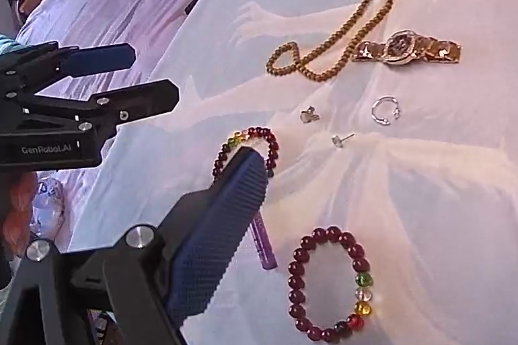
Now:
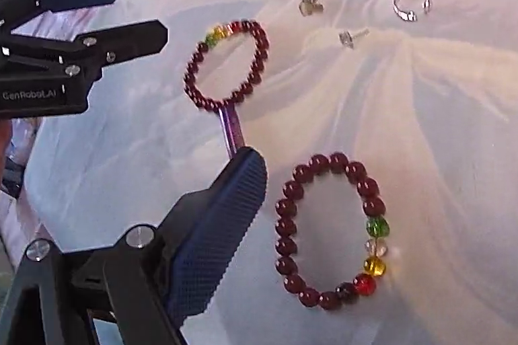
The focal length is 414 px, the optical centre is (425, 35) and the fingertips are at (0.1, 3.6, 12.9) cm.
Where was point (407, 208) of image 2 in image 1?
[385, 266]
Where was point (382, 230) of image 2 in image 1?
[367, 282]
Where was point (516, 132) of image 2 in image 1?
[466, 205]
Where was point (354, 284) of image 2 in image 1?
[348, 322]
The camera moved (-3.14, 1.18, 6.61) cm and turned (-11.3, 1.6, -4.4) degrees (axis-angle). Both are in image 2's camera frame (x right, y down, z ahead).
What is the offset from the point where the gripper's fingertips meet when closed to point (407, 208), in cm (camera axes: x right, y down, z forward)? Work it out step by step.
Match in image 1: (385, 266)
Lens distortion: too large to triangulate
Estimated depth ≈ 18.0 cm
Right of the camera ≈ -0.8 cm
Down from the camera ≈ 8.0 cm
Offset = (right, down, depth) − fingertips = (-0.8, 8.0, 18.0) − (0.1, 3.6, 12.9) = (-0.9, 4.4, 5.1) cm
Between the fingers? no
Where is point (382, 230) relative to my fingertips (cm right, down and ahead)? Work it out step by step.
Match in image 1: (367, 282)
Lens distortion: too large to triangulate
Estimated depth ≈ 17.4 cm
Right of the camera ≈ -2.0 cm
Down from the camera ≈ 9.0 cm
Offset = (right, down, depth) − fingertips = (-2.0, 9.0, 17.4) − (0.1, 3.6, 12.9) = (-2.1, 5.4, 4.5) cm
Between the fingers? no
